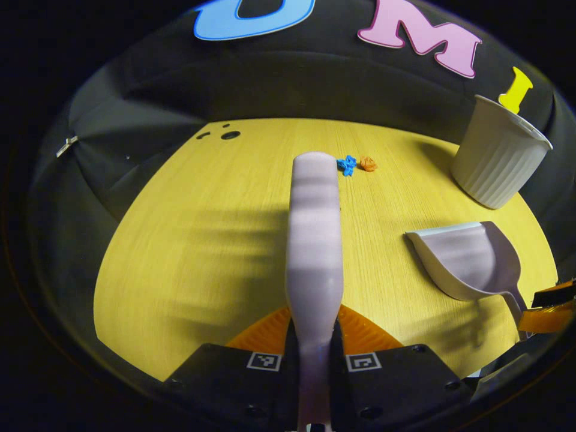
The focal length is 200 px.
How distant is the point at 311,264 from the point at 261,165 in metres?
0.291

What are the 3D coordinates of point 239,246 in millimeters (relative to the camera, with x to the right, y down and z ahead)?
(-62, 43, 234)

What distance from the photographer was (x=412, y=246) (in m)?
0.221

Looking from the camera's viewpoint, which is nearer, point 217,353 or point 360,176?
point 217,353

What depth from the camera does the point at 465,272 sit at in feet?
0.532

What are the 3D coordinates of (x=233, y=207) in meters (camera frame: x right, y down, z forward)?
(-0.083, -0.014, 0.280)

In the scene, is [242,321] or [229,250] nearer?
[242,321]

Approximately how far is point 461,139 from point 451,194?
375 millimetres

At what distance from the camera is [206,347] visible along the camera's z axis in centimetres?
6.8

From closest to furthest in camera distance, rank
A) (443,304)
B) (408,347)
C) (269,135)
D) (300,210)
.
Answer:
(408,347)
(300,210)
(443,304)
(269,135)

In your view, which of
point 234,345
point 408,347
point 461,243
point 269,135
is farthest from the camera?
point 269,135

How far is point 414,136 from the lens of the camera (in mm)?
455

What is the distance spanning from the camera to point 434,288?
0.570ft

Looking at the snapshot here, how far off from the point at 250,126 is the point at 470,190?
0.583 metres

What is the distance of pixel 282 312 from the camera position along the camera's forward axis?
0.122m

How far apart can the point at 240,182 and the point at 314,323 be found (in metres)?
0.280

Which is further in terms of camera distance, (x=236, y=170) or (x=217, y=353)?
(x=236, y=170)

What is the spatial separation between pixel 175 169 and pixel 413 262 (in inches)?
18.96

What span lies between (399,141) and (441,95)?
22.9 cm

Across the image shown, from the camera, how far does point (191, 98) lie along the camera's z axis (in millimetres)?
406

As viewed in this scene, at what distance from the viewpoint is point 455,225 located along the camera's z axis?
0.732 ft

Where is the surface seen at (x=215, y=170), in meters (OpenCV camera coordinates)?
(-0.144, -0.099, 0.348)

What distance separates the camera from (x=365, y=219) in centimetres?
25.8
